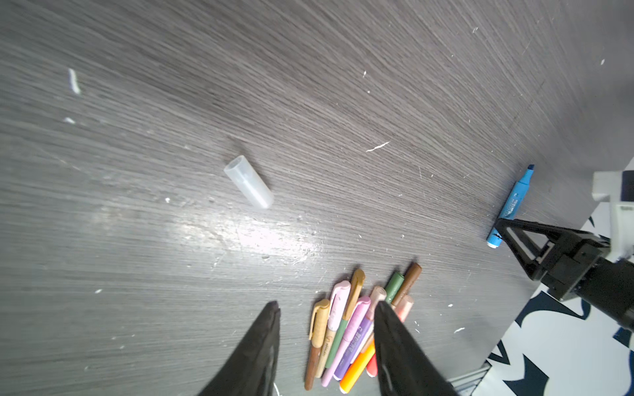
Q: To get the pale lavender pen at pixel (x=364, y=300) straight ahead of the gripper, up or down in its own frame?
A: Down.
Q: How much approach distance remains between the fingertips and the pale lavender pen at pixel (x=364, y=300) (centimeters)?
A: 11.1 centimeters.
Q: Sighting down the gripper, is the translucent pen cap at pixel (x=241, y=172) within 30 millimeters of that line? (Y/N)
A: N.
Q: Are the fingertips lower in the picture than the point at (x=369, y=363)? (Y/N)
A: N.
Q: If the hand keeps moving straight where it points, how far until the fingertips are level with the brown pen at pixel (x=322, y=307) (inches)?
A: 3.5 inches.
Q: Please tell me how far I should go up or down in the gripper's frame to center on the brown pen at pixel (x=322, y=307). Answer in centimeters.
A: 11.3 centimeters down.
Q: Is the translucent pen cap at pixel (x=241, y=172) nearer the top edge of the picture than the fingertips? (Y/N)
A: Y.
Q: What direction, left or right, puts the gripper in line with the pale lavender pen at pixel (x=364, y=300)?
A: Right.
